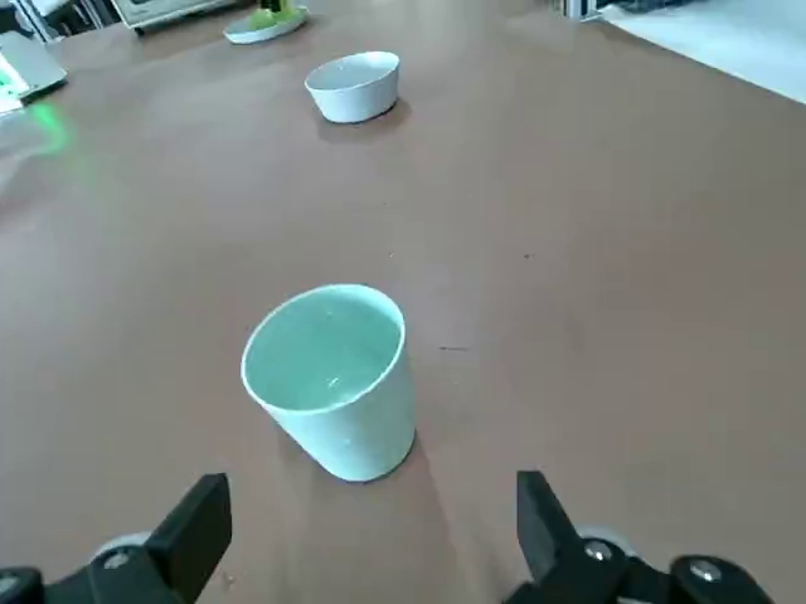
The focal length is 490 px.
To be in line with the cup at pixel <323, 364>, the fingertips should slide 4 cm to the left.
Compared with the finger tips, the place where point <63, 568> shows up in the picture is lower.
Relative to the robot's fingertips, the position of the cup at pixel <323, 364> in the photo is higher.
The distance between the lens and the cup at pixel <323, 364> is 28 cm.
